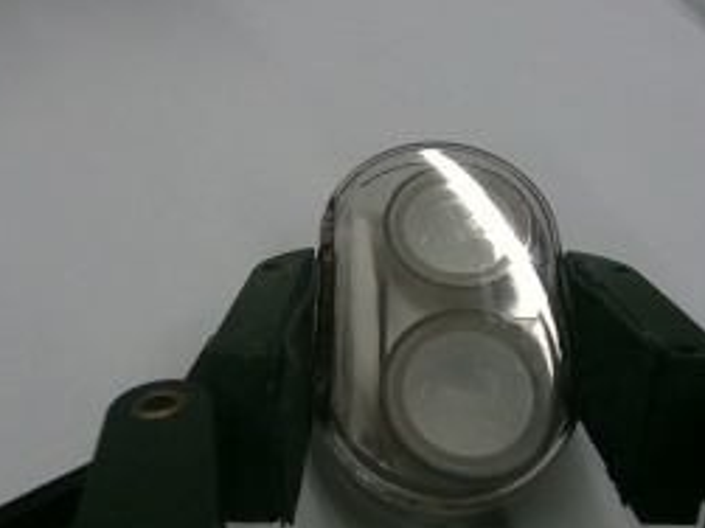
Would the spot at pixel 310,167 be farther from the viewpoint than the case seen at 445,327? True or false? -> True
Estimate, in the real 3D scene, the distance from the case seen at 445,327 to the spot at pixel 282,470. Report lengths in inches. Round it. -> Roughly 1 inch.
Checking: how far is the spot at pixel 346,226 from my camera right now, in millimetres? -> It's roughly 90 millimetres from the lens.
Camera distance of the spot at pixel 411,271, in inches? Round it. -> It's about 3 inches away.
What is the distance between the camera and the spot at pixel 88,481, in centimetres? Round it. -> 6 centimetres.
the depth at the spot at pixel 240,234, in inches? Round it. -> About 5 inches from the camera.
